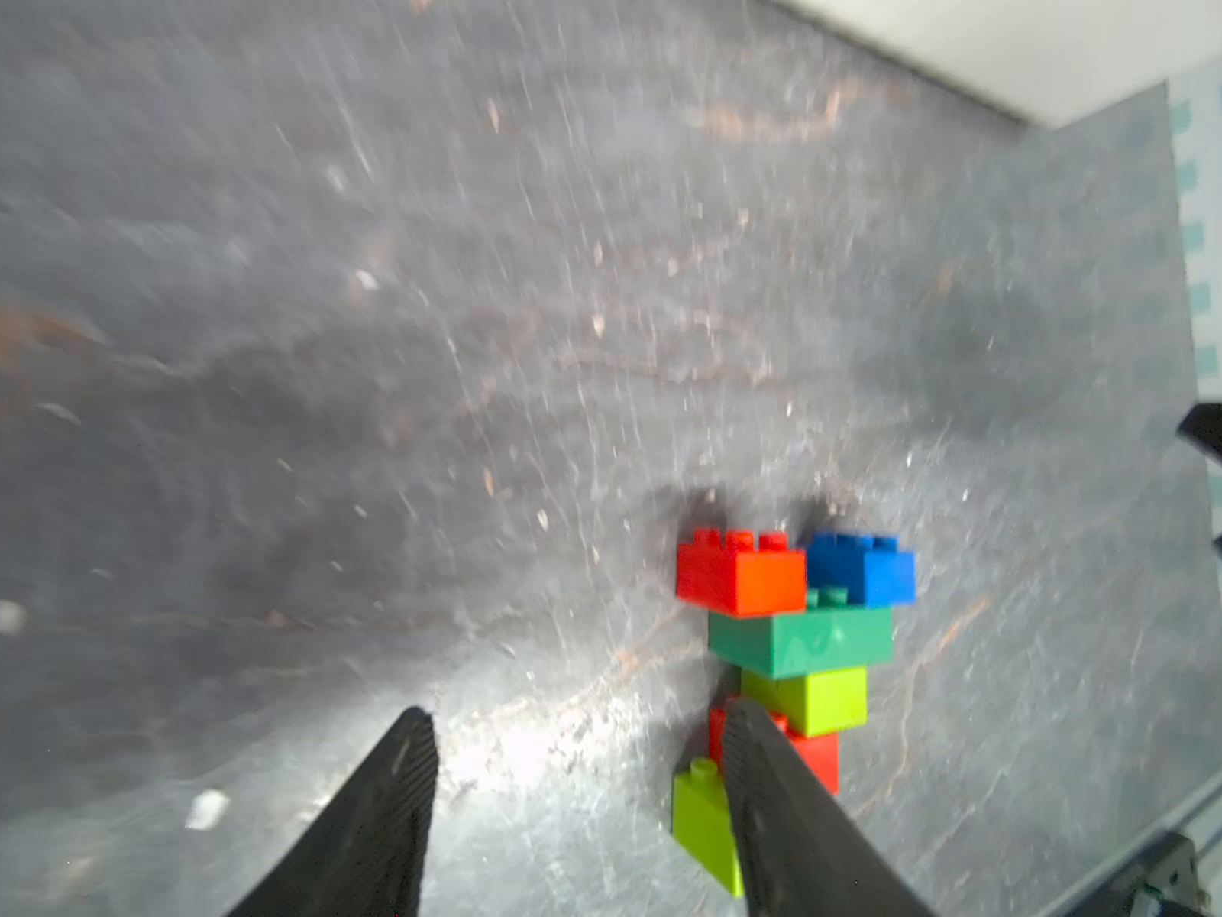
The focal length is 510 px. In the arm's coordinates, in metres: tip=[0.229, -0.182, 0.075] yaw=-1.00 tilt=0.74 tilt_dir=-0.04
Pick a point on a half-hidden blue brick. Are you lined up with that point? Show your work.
Half-hidden blue brick: pixel (862, 565)
Going straight down, the gripper lands at: (470, 649)
Gap right in the picture ≈ 0.143 m
Gap up in the picture ≈ 0.019 m
Picture right, in the arm's axes = (cos(yaw), sin(yaw)) = (cos(-1.00), sin(-1.00)) = (0.540, -0.841)
Picture up, in the arm's axes = (-sin(yaw), cos(yaw)) = (0.841, 0.540)
Move = gap right · picture right + gap up · picture up = 0.143 · (0.540, -0.841) + 0.019 · (0.841, 0.540) = (0.093, -0.110) m
New position = tip + move = (0.229, -0.182) + (0.093, -0.110) = (0.322, -0.292) m
Length of the move = √(0.093² + (-0.110)²) = 0.144 m
Lined up (within 0.02 m)? 0.144 ≥ 0.02, so no
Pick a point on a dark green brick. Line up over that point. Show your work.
Dark green brick: pixel (832, 638)
Going straight down, the gripper lands at: (470, 649)
Gap right in the picture ≈ 0.121 m
Gap up in the picture ≈ -0.004 m
Picture right, in the arm's axes = (cos(yaw), sin(yaw)) = (cos(-1.00), sin(-1.00)) = (0.540, -0.841)
Picture up, in the arm's axes = (-sin(yaw), cos(yaw)) = (0.841, 0.540)
Move = gap right · picture right + gap up · picture up = 0.121 · (0.540, -0.841) + (-0.004) · (0.841, 0.540) = (0.062, -0.104) m
New position = tip + move = (0.229, -0.182) + (0.062, -0.104) = (0.291, -0.286) m
Length of the move = √(0.062² + (-0.104)²) = 0.121 m
Lined up before moving (within 0.02 m)? 0.121 ≥ 0.02, so no
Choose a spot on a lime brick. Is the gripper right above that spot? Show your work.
Lime brick: pixel (822, 701)
Going straight down, the gripper lands at: (470, 649)
Gap right in the picture ≈ 0.116 m
Gap up in the picture ≈ -0.023 m
Picture right, in the arm's axes = (cos(yaw), sin(yaw)) = (cos(-1.00), sin(-1.00)) = (0.540, -0.841)
Picture up, in the arm's axes = (-sin(yaw), cos(yaw)) = (0.841, 0.540)
Move = gap right · picture right + gap up · picture up = 0.116 · (0.540, -0.841) + (-0.023) · (0.841, 0.540) = (0.043, -0.110) m
New position = tip + move = (0.229, -0.182) + (0.043, -0.110) = (0.272, -0.292) m
Length of the move = √(0.043² + (-0.110)²) = 0.118 m
Lined up (within 0.02 m)? 0.118 ≥ 0.02, so no
